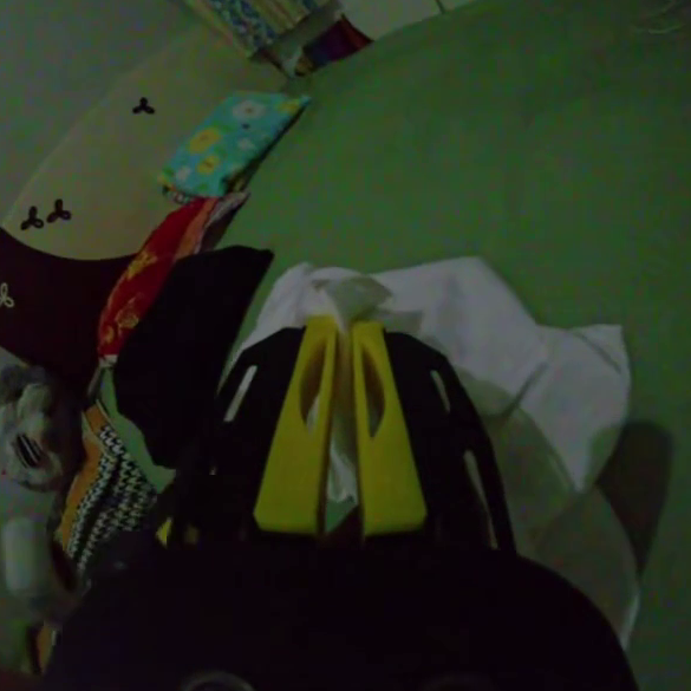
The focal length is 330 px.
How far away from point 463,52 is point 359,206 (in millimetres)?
606

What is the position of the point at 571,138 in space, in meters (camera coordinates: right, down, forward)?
(0.313, -0.284, 0.344)

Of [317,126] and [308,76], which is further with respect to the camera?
[308,76]

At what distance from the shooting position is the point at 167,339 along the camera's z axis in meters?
0.637

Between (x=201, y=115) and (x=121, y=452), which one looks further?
(x=201, y=115)

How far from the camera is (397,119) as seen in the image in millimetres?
654

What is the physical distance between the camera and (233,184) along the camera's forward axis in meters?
1.095

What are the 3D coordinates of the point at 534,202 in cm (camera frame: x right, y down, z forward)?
(23.1, -17.3, 34.6)

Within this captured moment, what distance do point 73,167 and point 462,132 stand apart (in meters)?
1.523

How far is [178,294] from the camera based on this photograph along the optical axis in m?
0.690

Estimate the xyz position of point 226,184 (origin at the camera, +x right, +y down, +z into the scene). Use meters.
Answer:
(-0.432, -0.574, 1.073)

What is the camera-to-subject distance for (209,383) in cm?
59.9

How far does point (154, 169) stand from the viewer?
123.7 cm

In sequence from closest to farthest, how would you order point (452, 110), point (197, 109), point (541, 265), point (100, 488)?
point (541, 265), point (452, 110), point (100, 488), point (197, 109)

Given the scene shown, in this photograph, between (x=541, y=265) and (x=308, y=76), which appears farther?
(x=308, y=76)

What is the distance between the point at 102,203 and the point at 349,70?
1.199 m

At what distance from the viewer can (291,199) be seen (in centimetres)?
78.9

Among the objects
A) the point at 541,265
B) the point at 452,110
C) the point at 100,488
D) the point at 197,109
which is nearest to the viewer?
the point at 541,265

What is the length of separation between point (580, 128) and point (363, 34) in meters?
1.572

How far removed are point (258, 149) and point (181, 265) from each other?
2.177 ft

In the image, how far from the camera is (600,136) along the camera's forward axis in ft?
1.029

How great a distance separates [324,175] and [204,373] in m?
0.526

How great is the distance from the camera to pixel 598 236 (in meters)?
0.280
